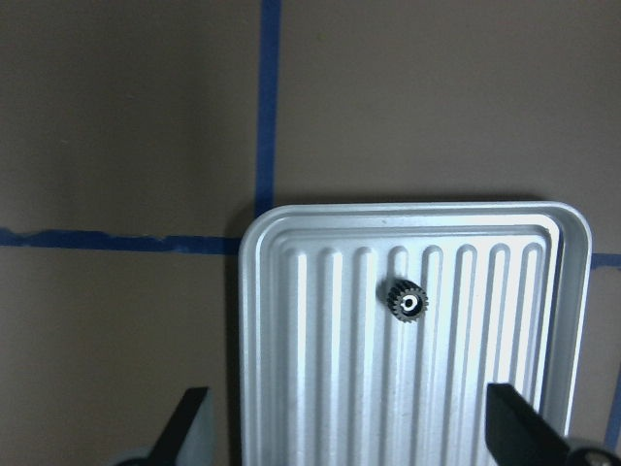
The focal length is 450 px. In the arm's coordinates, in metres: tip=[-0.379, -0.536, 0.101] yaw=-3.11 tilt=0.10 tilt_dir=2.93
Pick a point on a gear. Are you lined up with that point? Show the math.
Gear: at (408, 301)
Going straight down, the gripper lands at: (315, 308)
Error right in the image ≈ 0.055 m
Error up in the image ≈ 0.002 m
Image right, in the arm's axes = (cos(yaw), sin(yaw)) = (cos(-3.11), sin(-3.11)) = (-1.000, -0.032)
Image up, in the arm's axes = (-sin(yaw), cos(yaw)) = (0.032, -1.000)
Move = error right * image right + error up * image up = 0.055 * (-1.000, -0.032) + 0.002 * (0.032, -1.000) = (-0.055, -0.004) m
Target = tip + move = (-0.379, -0.536) + (-0.055, -0.004) = (-0.434, -0.540) m
Distance to move = sqrt((-0.055)^2 + (-0.004)^2) = 0.055 m
Lined up (within 0.02 m)? 0.055 >= 0.02, so no
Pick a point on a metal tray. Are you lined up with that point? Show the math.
Metal tray: at (347, 383)
Going straight down, the gripper lands at: (315, 308)
Error right in the image ≈ 0.019 m
Error up in the image ≈ -0.050 m
Image right, in the arm's axes = (cos(yaw), sin(yaw)) = (cos(-3.11), sin(-3.11)) = (-1.000, -0.032)
Image up, in the arm's axes = (-sin(yaw), cos(yaw)) = (0.032, -1.000)
Move = error right * image right + error up * image up = 0.019 * (-1.000, -0.032) + (-0.050) * (0.032, -1.000) = (-0.021, 0.049) m
Target = tip + move = (-0.379, -0.536) + (-0.021, 0.049) = (-0.400, -0.487) m
Distance to move = sqrt((-0.021)^2 + 0.049^2) = 0.053 m
Lined up (within 0.02 m)? 0.053 >= 0.02, so no
